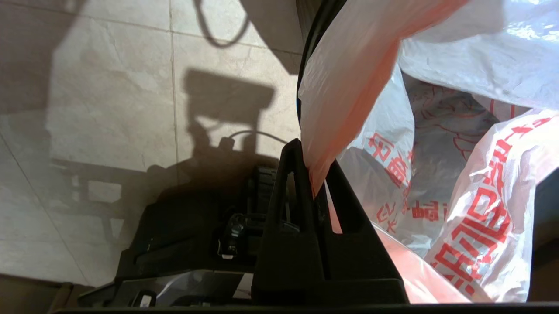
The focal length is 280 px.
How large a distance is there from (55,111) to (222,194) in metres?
0.338

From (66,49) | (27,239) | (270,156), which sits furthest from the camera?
(27,239)

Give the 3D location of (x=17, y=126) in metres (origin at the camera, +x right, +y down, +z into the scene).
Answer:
(-0.466, -0.061, 0.500)

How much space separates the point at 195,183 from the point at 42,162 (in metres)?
0.297

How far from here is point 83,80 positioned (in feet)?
1.476

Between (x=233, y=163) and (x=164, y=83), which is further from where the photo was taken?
(x=233, y=163)

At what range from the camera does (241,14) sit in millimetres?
393

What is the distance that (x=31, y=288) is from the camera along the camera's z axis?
2.816 ft

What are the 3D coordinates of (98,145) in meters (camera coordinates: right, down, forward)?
(-0.346, -0.029, 0.537)

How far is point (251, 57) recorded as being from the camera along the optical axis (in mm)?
435

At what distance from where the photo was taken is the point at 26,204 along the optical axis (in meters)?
0.637

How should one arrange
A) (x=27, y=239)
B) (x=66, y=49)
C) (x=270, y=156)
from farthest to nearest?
(x=27, y=239)
(x=270, y=156)
(x=66, y=49)

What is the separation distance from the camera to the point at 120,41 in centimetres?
41.2

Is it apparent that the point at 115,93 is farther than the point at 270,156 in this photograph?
No

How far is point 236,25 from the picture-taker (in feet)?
1.321

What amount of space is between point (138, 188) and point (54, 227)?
283mm

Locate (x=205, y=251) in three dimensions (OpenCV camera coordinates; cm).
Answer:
(-10.6, 13.1, 40.4)

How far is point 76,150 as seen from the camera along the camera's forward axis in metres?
0.542

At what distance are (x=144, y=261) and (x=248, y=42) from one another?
1.209 ft

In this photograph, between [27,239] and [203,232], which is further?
[27,239]

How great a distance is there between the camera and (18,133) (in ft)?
1.671

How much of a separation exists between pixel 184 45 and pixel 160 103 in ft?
0.383

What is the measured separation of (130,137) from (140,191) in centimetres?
15.3
